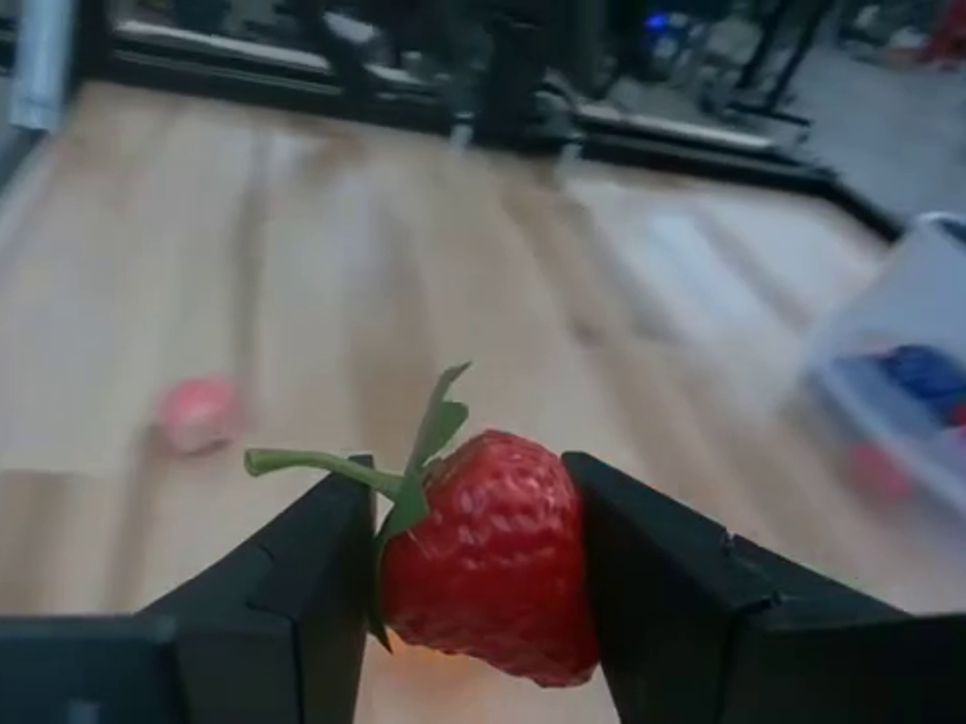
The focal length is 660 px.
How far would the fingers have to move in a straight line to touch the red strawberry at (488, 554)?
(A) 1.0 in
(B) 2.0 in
(A) 1.0 in
